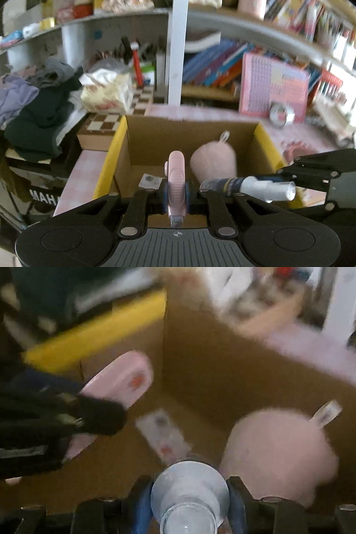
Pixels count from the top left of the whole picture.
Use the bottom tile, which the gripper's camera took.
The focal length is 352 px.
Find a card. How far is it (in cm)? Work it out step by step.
Position in the image: (164, 434)
Edges: (150, 447), (179, 427)
Apparent size = sqrt((179 - 150)^2 + (447 - 427)^2) = 35 px
Physical size: about 3.3 cm
Depth = focal length * physical size / apparent size = 352 * 3.3 / 35 = 33.2 cm
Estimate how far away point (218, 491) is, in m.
0.125
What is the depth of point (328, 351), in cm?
46.3
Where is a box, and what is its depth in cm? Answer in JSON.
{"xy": [223, 370], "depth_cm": 30.0}
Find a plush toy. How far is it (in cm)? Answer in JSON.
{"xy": [279, 455], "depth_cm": 22.5}
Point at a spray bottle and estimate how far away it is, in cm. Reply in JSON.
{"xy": [190, 511], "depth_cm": 11.4}
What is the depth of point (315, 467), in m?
0.226
